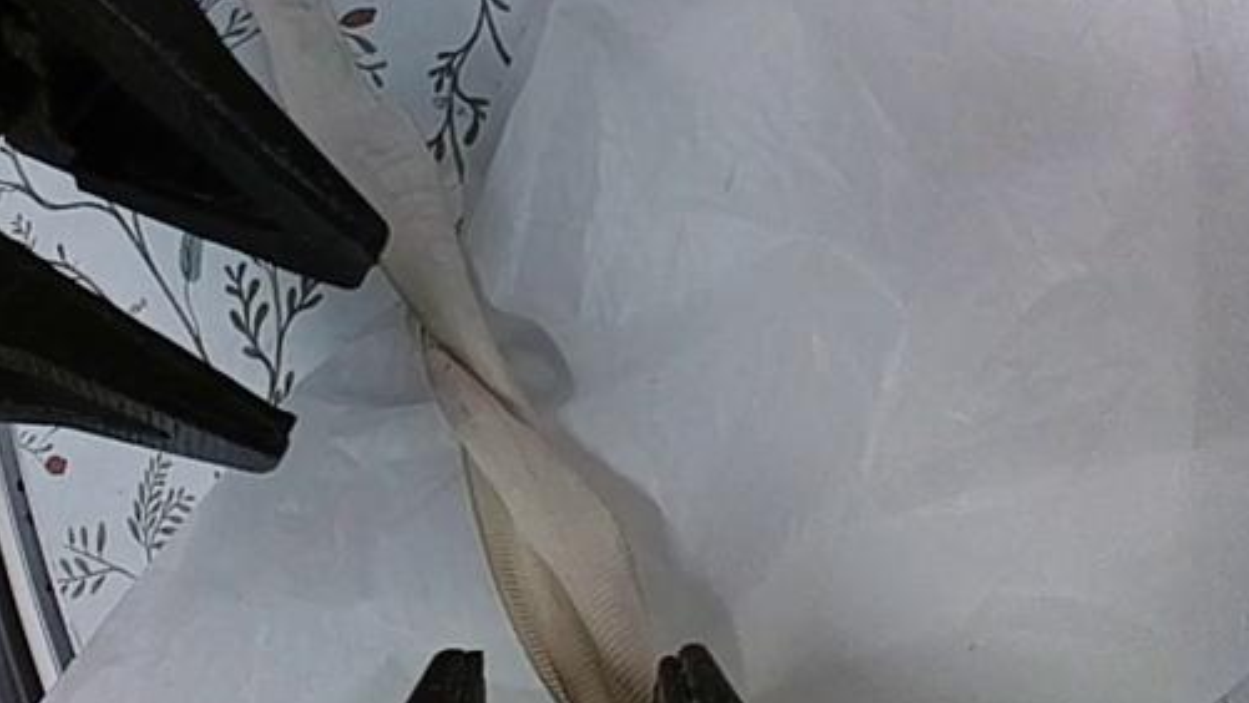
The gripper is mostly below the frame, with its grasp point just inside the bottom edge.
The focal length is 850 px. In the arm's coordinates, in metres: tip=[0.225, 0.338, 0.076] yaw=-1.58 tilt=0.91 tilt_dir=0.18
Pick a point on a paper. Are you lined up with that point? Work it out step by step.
Paper: at (916, 213)
Where the gripper would land if lowered vertically: (586, 675)
Gap right in the picture: about 0.049 m
Gap up in the picture: about 0.056 m
Picture right, in the arm's axes = (cos(yaw), sin(yaw)) = (cos(-1.58), sin(-1.58)) = (-0.009, -1.000)
Picture up, in the arm's axes = (-sin(yaw), cos(yaw)) = (1.000, -0.009)
Move = gap right * picture right + gap up * picture up = 0.049 * (-0.009, -1.000) + 0.056 * (1.000, -0.009) = (0.056, -0.050) m
Goal = tip + move = (0.225, 0.338) + (0.056, -0.050) = (0.281, 0.288) m
Length of the move = sqrt(0.056^2 + (-0.050)^2) = 0.075 m
Lined up (within 0.02 m)? 0.075 >= 0.02, so no
